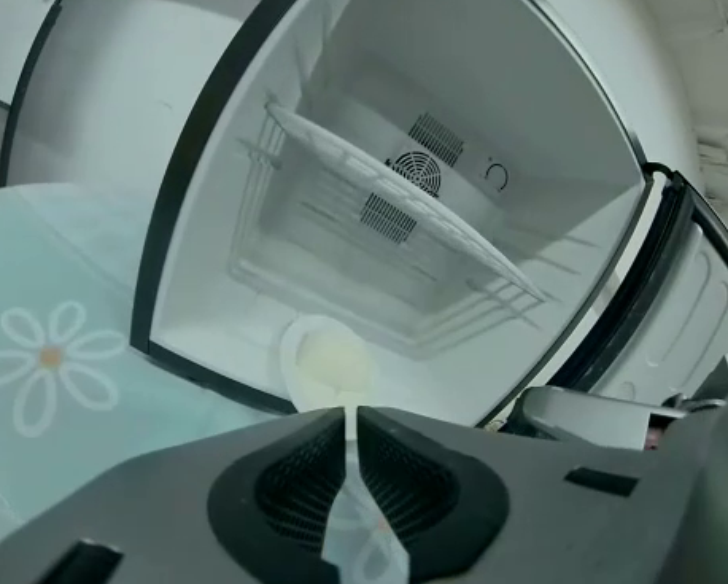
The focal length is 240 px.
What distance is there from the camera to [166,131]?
1.700 feet

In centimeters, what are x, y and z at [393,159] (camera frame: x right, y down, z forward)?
(4.4, -19.1, 31.9)

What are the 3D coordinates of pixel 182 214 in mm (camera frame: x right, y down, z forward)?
(-121, -52, 132)

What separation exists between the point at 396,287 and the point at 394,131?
0.24 m

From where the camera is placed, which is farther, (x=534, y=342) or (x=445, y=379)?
(x=445, y=379)

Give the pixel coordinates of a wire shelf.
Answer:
[398,185]

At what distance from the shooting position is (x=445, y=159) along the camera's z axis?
32.9 centimetres

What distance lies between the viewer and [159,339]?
0.17 metres

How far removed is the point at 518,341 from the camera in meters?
0.27

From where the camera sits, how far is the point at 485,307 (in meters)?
0.34

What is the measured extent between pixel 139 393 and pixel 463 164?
1.633ft

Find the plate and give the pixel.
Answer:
[320, 362]

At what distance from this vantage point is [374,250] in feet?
1.21

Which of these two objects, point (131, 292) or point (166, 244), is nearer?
point (166, 244)

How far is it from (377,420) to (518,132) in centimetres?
38.2

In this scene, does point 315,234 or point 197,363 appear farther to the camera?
point 315,234

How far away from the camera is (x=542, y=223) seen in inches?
11.70

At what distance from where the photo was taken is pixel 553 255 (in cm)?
26.6

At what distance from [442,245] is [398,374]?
215 millimetres
